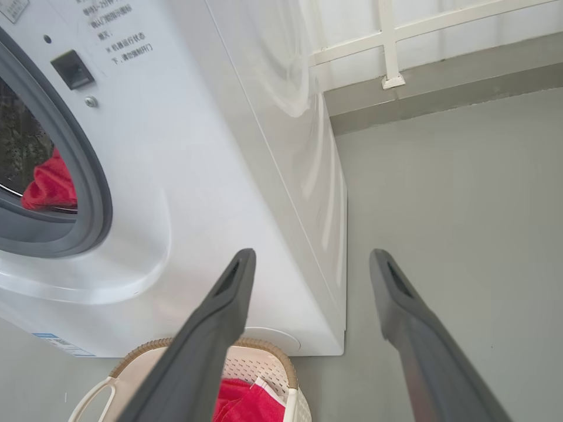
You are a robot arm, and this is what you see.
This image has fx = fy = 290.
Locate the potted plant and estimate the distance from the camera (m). not in frame
